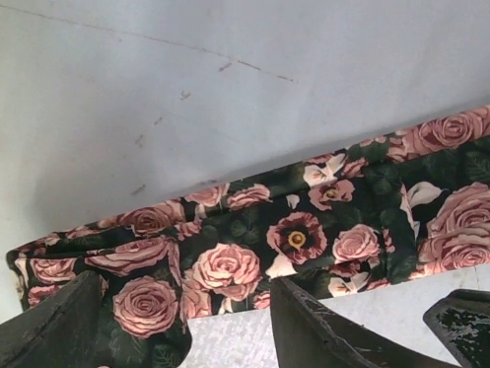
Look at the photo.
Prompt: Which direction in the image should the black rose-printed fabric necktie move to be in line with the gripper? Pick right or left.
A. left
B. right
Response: A

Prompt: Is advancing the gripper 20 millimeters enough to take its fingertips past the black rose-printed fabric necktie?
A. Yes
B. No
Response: B

